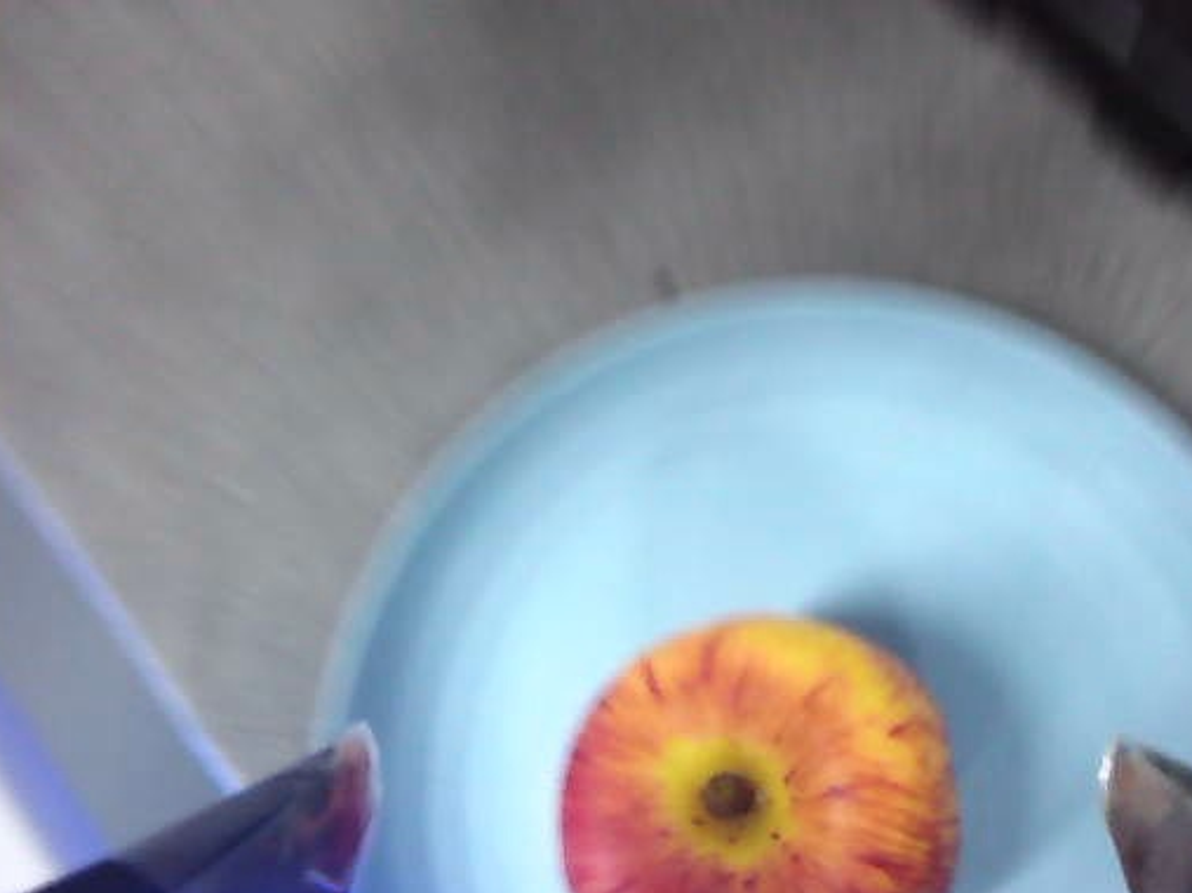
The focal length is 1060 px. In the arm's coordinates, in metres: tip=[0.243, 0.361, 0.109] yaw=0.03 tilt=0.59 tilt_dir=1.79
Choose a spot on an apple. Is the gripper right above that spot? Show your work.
Apple: at (762, 804)
Spot straight below the gripper: (768, 768)
Gap right in the image ≈ -0.001 m
Gap up in the image ≈ -0.005 m
Image right, in the arm's axes = (cos(yaw), sin(yaw)) = (cos(0.03), sin(0.03)) = (1.000, 0.030)
Image up, in the arm's axes = (-sin(yaw), cos(yaw)) = (-0.030, 1.000)
Move = gap right * image right + gap up * image up = -0.001 * (1.000, 0.030) + (-0.005) * (-0.030, 1.000) = (-0.001, -0.005) m
New position = tip + move = (0.243, 0.361) + (-0.001, -0.005) = (0.242, 0.356) m
Length of the move = sqrt((-0.001)^2 + (-0.005)^2) = 0.005 m
Lined up (within 0.02 m)? 0.005 < 0.02, so yes
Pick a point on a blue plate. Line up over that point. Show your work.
Blue plate: at (899, 464)
Spot straight below the gripper: (768, 768)
Gap right in the image ≈ 0.023 m
Gap up in the image ≈ 0.065 m
Image right, in the arm's axes = (cos(yaw), sin(yaw)) = (cos(0.03), sin(0.03)) = (1.000, 0.030)
Image up, in the arm's axes = (-sin(yaw), cos(yaw)) = (-0.030, 1.000)
Move = gap right * image right + gap up * image up = 0.023 * (1.000, 0.030) + 0.065 * (-0.030, 1.000) = (0.021, 0.066) m
New position = tip + move = (0.243, 0.361) + (0.021, 0.066) = (0.264, 0.427) m
Length of the move = sqrt(0.021^2 + 0.066^2) = 0.069 m
Lined up before moving (within 0.02 m)? 0.069 >= 0.02, so no
